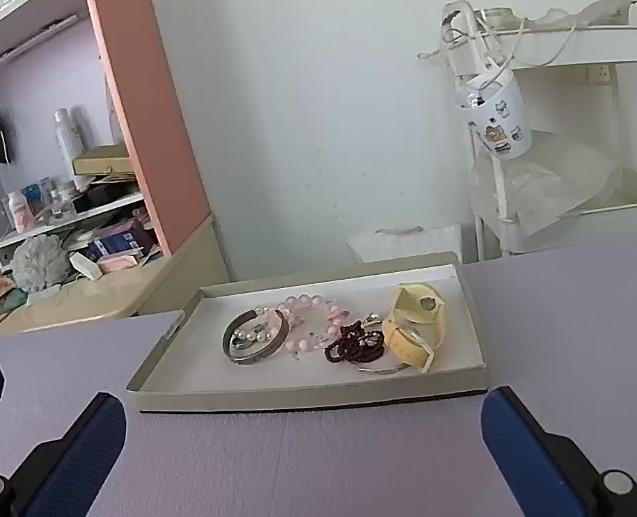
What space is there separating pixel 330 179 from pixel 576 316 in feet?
2.196

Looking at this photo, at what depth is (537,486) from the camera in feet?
0.237

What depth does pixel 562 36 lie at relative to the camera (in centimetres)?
49.4

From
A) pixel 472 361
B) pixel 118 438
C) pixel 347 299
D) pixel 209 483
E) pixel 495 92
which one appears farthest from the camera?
pixel 495 92

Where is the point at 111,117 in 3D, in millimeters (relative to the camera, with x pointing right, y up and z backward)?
(-464, 321, -852)

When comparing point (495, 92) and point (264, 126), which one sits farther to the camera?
point (264, 126)

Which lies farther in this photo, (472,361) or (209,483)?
(472,361)

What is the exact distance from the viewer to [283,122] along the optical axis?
88.0cm

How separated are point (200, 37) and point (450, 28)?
51.2 centimetres

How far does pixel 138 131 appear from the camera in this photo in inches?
27.09

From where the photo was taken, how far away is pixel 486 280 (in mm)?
423

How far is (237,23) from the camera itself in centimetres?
79.5

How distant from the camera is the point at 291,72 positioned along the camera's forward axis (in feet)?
2.734

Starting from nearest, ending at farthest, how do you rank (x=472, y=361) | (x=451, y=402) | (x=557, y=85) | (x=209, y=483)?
(x=209, y=483)
(x=451, y=402)
(x=472, y=361)
(x=557, y=85)

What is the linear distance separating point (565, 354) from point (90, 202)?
0.807 meters

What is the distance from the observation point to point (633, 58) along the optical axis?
1.614 feet

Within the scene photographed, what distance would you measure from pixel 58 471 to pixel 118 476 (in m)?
0.259

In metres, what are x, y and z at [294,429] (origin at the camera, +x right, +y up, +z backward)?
(-0.017, -0.124, -0.294)

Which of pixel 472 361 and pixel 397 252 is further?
pixel 397 252

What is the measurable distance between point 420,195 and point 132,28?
0.697 meters

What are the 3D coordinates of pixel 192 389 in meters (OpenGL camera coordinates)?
(-0.112, -0.117, -0.359)

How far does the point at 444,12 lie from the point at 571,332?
606 millimetres

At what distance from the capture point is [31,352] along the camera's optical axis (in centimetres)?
49.0
